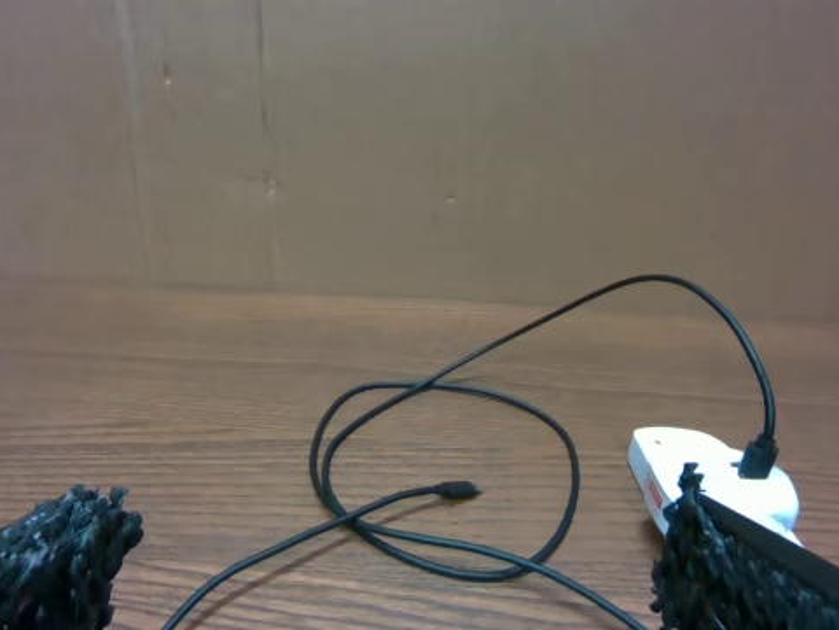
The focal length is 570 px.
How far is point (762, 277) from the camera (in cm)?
60.4
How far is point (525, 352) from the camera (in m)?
0.534
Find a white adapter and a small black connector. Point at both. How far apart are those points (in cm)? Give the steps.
White adapter: pixel (668, 447), depth ≈ 36.3 cm
Small black connector: pixel (761, 452), depth ≈ 29.0 cm
Gap across the image ≈ 2.0 cm
Depth gap = 36.3 - 29.0 = 7.3 cm
Total distance = sqrt(gap across the image^2 + depth gap^2) = sqrt(2.0^2 + 7.3^2) = 7.6 cm
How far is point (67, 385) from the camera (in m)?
0.463
